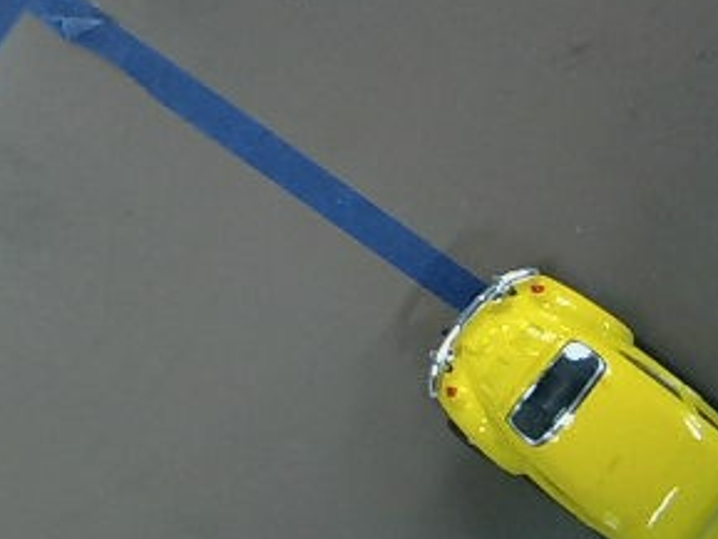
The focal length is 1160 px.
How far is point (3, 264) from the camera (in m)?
0.264
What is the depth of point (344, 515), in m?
0.282
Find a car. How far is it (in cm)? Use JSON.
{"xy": [542, 381], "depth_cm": 24.4}
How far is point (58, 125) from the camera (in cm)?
25.9
